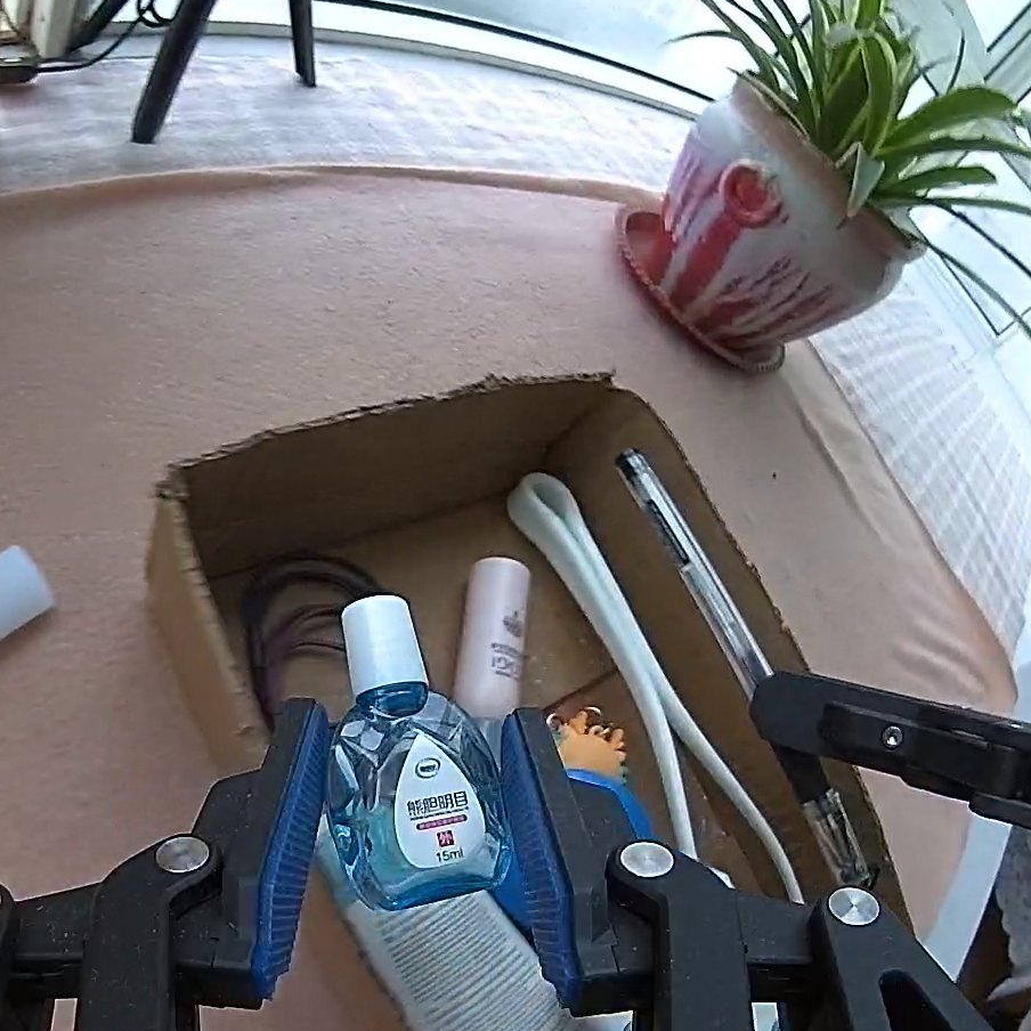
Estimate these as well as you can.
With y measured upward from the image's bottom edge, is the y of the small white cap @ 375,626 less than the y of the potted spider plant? yes
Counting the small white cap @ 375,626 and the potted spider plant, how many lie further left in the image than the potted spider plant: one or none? one
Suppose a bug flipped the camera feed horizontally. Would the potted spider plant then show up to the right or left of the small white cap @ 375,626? left
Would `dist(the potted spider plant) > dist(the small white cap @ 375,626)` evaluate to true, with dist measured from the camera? yes
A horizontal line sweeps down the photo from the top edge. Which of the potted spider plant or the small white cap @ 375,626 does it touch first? the potted spider plant
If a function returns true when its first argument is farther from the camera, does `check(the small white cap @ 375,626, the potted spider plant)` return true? no
